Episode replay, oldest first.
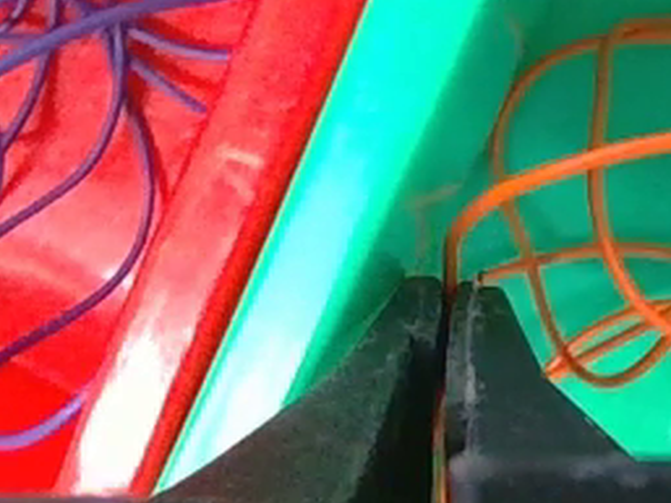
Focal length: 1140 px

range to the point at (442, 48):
106 millimeters
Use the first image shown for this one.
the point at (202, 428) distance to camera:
126 millimeters
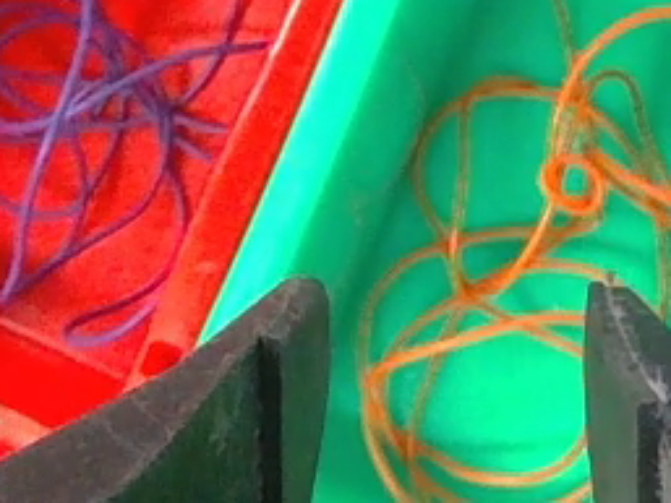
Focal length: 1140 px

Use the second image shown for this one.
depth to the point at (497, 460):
286 millimeters
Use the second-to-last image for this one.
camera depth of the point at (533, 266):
186 millimeters
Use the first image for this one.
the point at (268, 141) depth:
115 millimeters
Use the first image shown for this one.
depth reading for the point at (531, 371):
107 millimeters
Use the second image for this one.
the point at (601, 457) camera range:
120 millimeters
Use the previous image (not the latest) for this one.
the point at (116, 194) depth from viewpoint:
209 millimeters
